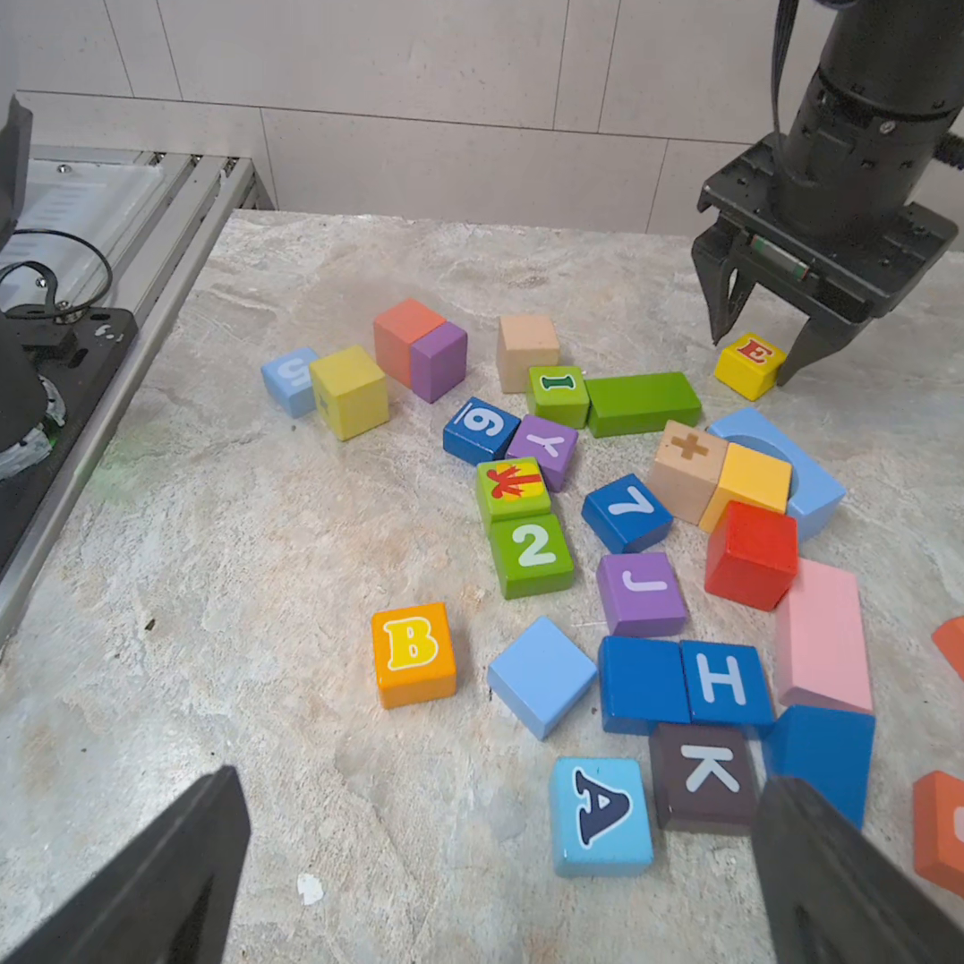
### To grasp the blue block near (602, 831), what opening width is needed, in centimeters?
My estimate is 3.1 centimeters.

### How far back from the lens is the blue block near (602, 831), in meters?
The blue block near (602, 831) sits about 0.192 meters away.

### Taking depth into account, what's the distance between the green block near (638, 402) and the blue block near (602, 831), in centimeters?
I'd say 20.3 centimeters.

